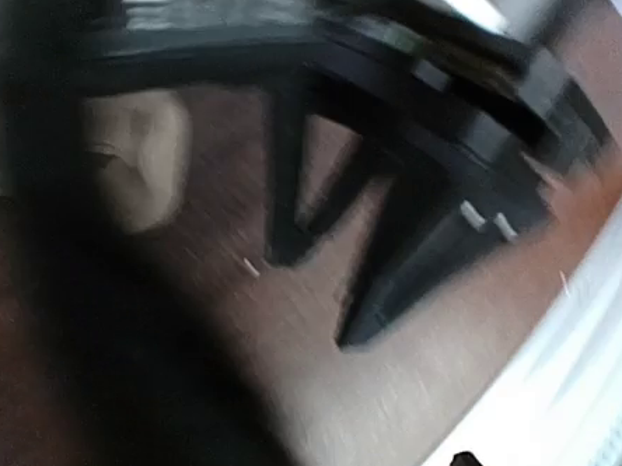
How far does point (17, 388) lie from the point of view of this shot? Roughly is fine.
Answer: 22 centimetres
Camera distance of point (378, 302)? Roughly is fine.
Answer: 14 centimetres
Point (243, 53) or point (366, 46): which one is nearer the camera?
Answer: point (243, 53)
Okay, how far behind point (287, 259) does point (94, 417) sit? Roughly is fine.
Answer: 4 centimetres
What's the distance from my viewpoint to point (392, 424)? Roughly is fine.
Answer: 26 centimetres
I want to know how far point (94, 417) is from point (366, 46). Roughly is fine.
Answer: 22 centimetres
